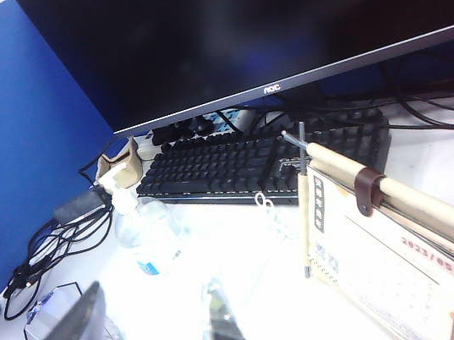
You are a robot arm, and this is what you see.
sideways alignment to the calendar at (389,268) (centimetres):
right by 16.3
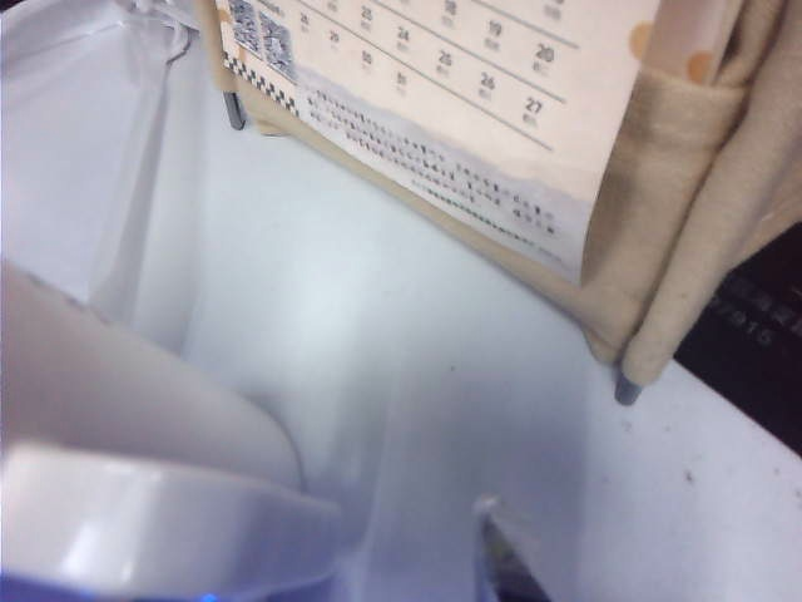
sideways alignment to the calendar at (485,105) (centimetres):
right by 2.4
